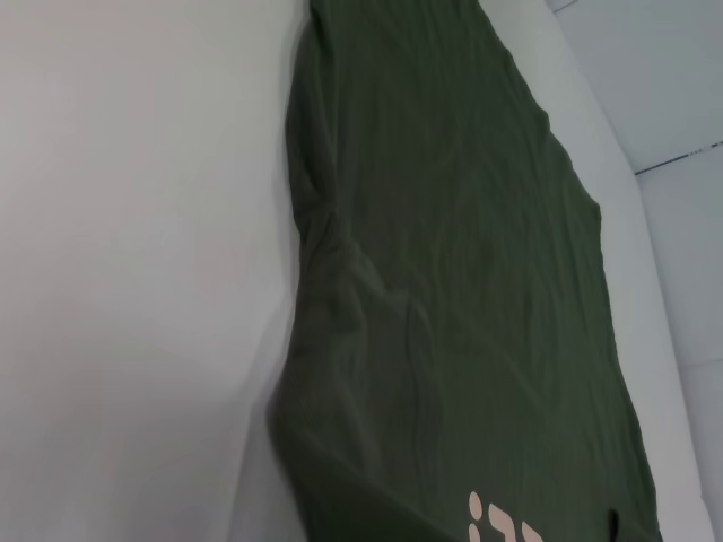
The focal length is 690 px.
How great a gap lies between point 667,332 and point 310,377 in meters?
0.905

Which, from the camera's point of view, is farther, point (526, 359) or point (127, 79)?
point (526, 359)

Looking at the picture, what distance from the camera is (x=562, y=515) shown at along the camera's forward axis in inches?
17.36

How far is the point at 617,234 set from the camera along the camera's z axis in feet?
2.960

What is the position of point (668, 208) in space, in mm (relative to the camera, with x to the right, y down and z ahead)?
(516, -111, 1142)

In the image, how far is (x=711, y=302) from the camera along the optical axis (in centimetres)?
102.3

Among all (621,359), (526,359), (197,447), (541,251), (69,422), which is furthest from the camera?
(621,359)

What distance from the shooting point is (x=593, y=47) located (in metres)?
1.007

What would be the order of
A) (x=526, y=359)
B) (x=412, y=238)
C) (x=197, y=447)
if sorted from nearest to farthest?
(x=197, y=447)
(x=412, y=238)
(x=526, y=359)

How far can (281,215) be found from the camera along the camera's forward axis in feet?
0.923

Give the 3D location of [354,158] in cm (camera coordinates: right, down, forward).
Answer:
(0.0, -5.9, 34.6)

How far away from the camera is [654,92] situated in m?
1.062

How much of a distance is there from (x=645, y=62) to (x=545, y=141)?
0.442 meters

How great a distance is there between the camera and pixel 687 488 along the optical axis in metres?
0.814

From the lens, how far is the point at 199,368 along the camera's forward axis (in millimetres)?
218

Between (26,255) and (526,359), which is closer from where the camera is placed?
(26,255)

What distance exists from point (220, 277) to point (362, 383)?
7.6 centimetres

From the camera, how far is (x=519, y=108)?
652 millimetres

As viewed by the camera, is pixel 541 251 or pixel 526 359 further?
pixel 541 251

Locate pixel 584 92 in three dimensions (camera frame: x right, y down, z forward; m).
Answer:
(0.333, -0.266, 1.004)

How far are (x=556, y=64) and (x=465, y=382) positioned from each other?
63.6 centimetres

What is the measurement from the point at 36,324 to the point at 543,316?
42.1 cm

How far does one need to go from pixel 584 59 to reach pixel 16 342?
3.304 feet
